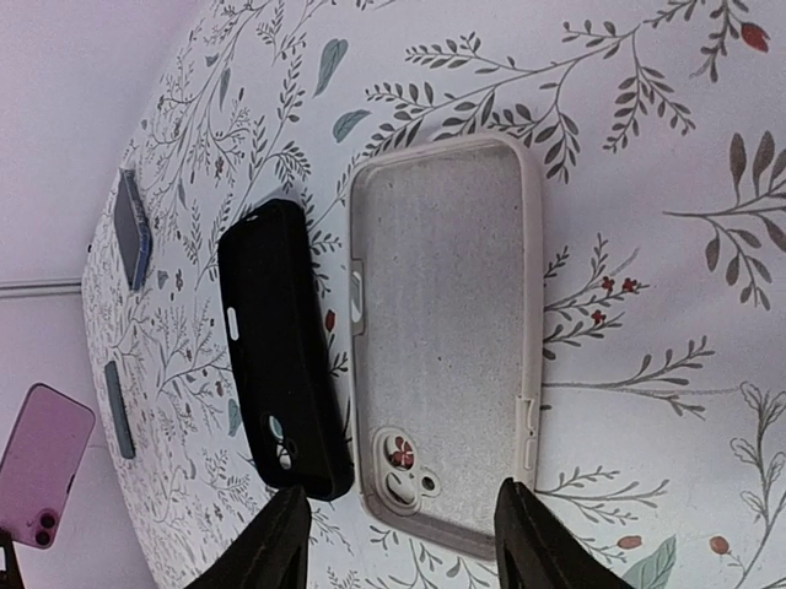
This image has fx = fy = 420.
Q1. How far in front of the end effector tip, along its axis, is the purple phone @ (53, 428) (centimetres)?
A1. 12.8 cm

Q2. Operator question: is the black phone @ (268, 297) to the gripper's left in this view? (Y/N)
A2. Y

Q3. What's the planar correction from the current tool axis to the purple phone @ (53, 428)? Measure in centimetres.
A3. 29.4 cm to the left, 13.1 cm down

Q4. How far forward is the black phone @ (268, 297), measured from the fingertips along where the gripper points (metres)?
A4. 0.129 m

